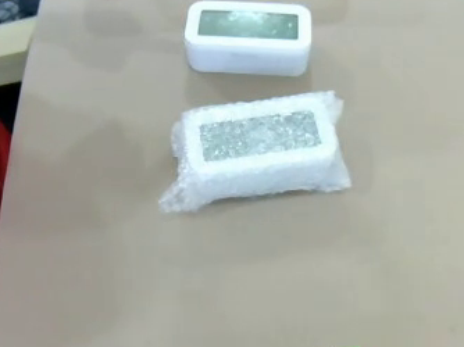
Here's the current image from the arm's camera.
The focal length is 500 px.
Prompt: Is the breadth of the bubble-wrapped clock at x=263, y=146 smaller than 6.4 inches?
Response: Yes.

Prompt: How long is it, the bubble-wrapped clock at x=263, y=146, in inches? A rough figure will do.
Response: 6 inches.

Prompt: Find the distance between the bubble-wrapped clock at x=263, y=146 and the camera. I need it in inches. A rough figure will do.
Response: 18 inches.

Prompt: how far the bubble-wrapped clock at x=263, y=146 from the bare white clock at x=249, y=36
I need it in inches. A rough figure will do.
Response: 6 inches.

